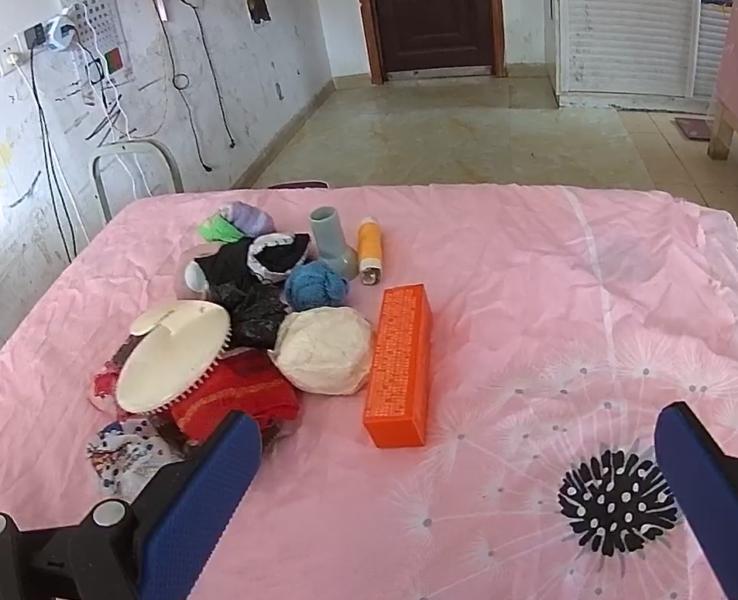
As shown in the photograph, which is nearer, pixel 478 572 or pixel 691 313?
pixel 478 572

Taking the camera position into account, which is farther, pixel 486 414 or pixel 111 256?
pixel 111 256

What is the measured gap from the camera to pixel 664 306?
9.40 inches

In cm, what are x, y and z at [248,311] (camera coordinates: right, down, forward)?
(-7.1, 0.7, 27.3)

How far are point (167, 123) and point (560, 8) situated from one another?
6.261ft

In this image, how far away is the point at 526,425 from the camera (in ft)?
0.681

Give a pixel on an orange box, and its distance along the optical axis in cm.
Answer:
(401,366), 22.6 cm

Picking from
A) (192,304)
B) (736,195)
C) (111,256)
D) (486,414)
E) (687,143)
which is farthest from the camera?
(687,143)

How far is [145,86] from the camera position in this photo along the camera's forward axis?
4.654 ft

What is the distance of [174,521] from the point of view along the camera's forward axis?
7.4 cm

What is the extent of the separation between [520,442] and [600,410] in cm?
4.2

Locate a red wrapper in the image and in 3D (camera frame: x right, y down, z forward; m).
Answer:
(242, 395), at (-0.061, 0.045, 0.219)

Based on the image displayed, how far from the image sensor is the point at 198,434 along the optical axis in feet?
0.672

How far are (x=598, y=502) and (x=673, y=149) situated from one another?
7.246 ft

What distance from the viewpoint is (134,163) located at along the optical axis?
141.3 centimetres

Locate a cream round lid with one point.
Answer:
(173, 364)

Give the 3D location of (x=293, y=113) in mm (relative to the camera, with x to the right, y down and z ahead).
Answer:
(-461, -1045, 2549)

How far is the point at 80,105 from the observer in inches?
45.44

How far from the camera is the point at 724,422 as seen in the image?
174 mm

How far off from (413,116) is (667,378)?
248.3 centimetres

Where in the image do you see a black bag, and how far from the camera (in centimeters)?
(250, 306), 27.4 centimeters

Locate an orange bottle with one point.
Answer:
[370, 250]

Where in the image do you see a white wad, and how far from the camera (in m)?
(327, 350), 0.238 m
